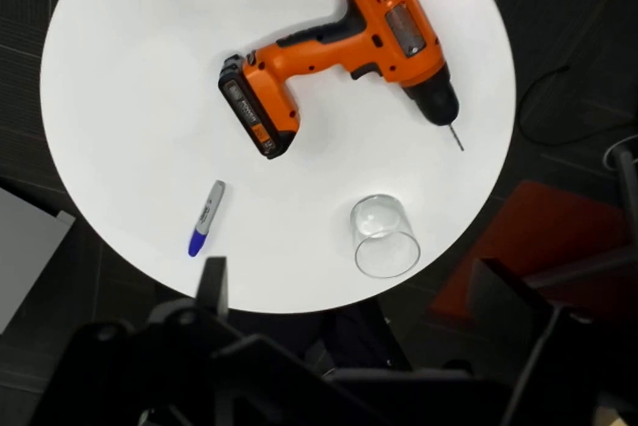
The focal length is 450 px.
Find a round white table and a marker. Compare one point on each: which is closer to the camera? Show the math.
Round white table: at (130, 110), depth: about 57.5 cm
Marker: at (207, 216), depth: about 65.9 cm
Depths: 57.5 < 65.9
Closer to the camera: round white table
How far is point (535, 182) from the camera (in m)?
1.517
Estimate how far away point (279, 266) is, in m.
0.725
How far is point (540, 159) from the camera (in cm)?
146.4
